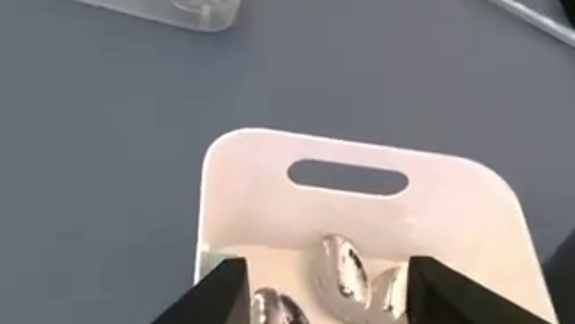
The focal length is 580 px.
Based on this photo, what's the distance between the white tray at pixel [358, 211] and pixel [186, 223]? 91 millimeters.
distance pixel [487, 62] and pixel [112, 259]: 336 millimeters.
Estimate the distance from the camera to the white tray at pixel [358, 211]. 285 millimeters.
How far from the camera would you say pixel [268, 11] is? 449 millimeters.
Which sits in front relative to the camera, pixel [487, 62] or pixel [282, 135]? Pixel [282, 135].
